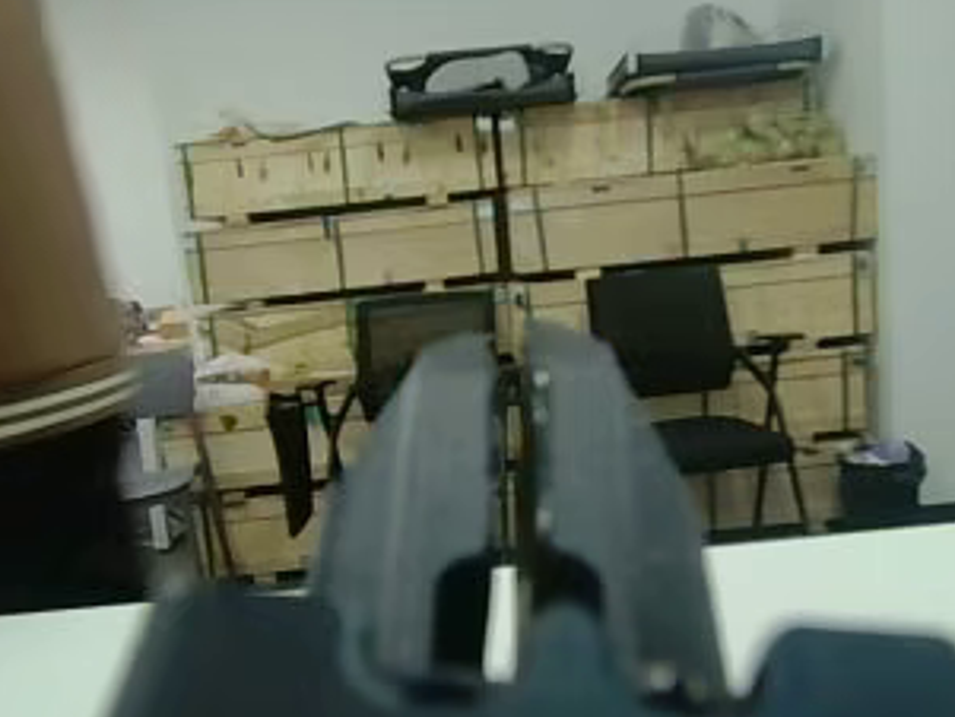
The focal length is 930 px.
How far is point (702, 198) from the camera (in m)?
2.680
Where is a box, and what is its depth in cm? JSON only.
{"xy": [242, 179], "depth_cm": 274.3}
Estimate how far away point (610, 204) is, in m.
2.696
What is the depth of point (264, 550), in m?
2.691
